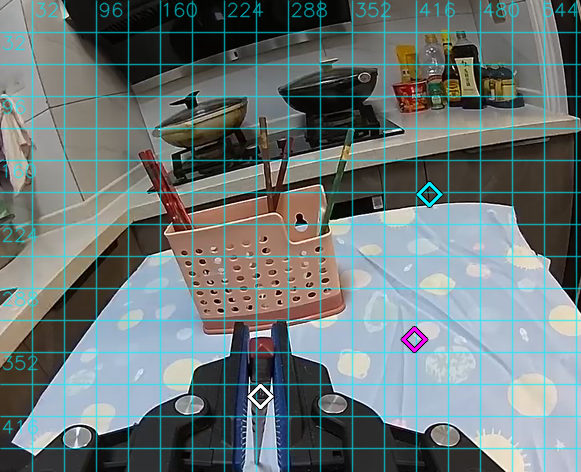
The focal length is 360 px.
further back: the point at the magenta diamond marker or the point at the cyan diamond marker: The point at the cyan diamond marker
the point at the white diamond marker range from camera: 113 mm
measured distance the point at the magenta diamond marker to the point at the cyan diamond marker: 621 mm
